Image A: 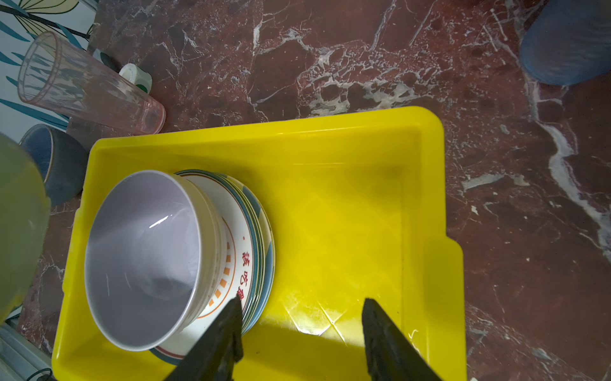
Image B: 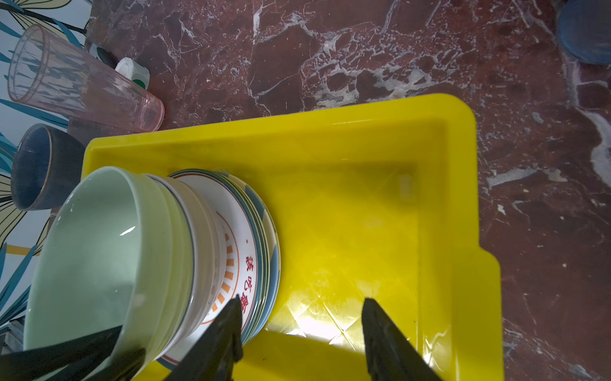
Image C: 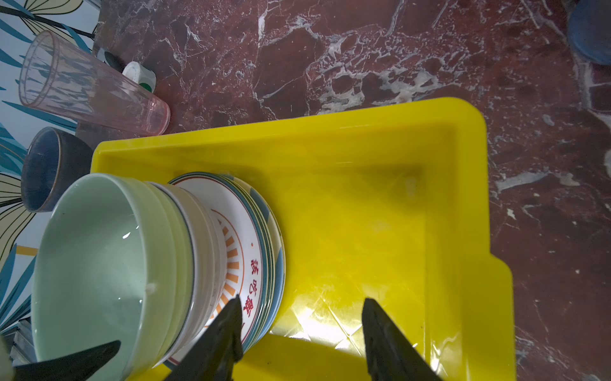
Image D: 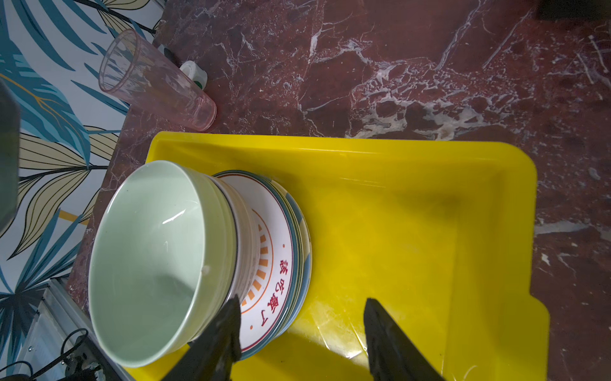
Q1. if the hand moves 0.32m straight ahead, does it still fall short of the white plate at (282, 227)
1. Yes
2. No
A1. 2.

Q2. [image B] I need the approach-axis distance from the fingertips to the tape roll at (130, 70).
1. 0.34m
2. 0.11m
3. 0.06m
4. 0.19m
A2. 1.

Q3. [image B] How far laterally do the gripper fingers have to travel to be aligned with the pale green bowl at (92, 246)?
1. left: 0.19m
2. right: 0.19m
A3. 1.

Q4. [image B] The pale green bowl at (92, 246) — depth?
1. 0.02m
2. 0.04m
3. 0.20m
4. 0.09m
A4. 3.

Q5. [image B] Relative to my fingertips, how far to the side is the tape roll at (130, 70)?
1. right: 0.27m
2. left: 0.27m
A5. 2.

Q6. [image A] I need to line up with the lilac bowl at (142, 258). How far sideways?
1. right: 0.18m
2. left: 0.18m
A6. 2.

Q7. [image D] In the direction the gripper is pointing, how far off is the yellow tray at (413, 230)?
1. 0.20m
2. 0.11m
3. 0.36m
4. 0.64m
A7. 2.

